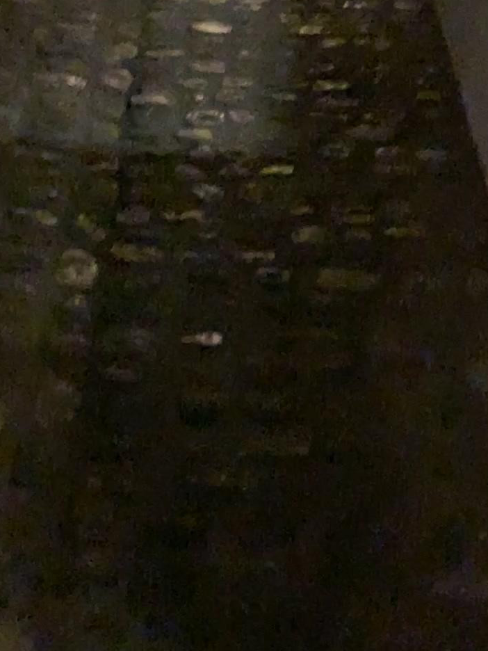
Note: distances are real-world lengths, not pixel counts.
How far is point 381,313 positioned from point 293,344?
0.60ft

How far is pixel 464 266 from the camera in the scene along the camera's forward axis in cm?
207

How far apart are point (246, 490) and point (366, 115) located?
1164 millimetres

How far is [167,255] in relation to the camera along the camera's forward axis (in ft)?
6.82

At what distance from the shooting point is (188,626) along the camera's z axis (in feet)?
4.79

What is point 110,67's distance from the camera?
8.66 ft

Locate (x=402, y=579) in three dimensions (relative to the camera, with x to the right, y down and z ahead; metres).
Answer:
(0.21, 0.34, 1.53)

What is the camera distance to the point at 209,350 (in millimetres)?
1877

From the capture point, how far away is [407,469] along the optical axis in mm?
1689

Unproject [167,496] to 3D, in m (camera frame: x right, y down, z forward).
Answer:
(-0.11, 0.25, 1.63)

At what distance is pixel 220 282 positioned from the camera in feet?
6.64

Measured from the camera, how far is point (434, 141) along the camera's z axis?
243 centimetres

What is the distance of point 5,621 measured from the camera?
145cm

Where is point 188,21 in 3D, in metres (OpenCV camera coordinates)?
(-0.15, -0.81, 2.88)
